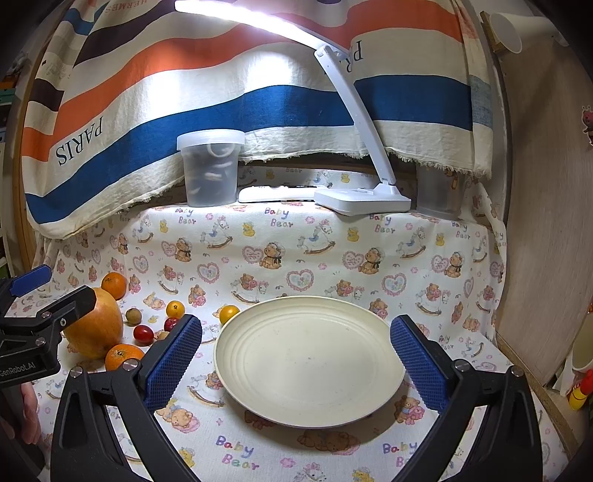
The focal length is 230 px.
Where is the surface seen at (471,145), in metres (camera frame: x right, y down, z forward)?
(0.205, -0.123, 0.187)

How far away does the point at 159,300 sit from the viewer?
0.303 meters

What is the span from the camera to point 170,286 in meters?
0.311

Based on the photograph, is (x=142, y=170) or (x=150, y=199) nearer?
(x=142, y=170)

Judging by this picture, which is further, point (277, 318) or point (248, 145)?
point (248, 145)

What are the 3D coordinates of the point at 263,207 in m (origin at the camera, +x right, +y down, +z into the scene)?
(-0.042, -0.054, 0.281)

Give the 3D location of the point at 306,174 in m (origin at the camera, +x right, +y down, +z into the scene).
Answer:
(0.017, -0.127, 0.366)

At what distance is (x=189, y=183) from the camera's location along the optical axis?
28.6 cm

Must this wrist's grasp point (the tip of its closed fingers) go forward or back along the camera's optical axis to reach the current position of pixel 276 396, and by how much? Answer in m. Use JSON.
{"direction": "forward", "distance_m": 0.042}

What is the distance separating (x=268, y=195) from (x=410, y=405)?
1.010ft

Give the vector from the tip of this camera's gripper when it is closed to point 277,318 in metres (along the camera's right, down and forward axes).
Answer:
(-0.025, 0.048, 0.144)

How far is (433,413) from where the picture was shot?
0.139 m

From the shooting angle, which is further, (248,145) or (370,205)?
(248,145)

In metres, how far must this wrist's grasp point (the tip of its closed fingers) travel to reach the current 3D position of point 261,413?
0.085

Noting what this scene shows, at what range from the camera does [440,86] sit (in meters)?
0.172

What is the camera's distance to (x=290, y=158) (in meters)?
0.372

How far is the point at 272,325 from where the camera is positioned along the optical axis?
0.262 metres

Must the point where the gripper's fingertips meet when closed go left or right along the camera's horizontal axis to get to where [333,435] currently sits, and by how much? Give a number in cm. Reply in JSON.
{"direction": "right", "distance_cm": 2.8}

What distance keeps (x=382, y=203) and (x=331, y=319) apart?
0.159m

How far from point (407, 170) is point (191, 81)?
38.5 centimetres

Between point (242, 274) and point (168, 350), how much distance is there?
0.227 m

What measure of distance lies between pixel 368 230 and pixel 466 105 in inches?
8.19

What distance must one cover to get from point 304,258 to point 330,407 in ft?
0.591

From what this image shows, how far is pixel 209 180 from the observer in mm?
281

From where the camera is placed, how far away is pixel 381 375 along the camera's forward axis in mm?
186
